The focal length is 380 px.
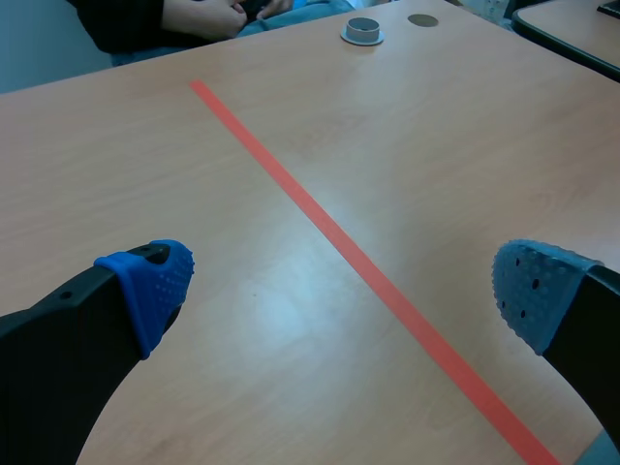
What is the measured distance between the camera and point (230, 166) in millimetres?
422

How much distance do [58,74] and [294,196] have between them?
0.91 m

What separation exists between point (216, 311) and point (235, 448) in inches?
4.19

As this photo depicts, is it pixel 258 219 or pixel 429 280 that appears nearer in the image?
pixel 429 280

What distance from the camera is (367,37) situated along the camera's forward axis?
595mm

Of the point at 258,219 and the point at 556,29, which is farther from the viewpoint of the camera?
the point at 556,29

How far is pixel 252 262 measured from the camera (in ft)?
1.15

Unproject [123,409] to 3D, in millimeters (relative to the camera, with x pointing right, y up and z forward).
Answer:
(-137, -122, 272)

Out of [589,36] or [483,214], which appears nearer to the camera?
[483,214]

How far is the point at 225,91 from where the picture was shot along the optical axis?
501mm

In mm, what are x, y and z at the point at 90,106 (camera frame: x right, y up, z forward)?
(-279, 167, 471)

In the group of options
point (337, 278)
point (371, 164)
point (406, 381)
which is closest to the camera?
point (406, 381)

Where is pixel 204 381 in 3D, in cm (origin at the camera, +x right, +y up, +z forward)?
(-8.2, -10.7, 28.7)

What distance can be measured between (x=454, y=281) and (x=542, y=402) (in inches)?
4.55

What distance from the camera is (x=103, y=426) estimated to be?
0.867 feet

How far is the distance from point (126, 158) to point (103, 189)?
0.05m

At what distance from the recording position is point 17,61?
0.88 meters

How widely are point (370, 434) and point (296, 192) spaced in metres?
0.24

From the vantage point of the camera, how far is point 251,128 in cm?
46.1

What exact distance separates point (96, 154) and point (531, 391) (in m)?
0.48

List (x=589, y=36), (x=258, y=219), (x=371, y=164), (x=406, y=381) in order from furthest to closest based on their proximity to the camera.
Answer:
(x=589, y=36) > (x=371, y=164) > (x=258, y=219) > (x=406, y=381)

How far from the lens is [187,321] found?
31.3 cm

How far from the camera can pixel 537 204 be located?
412 mm
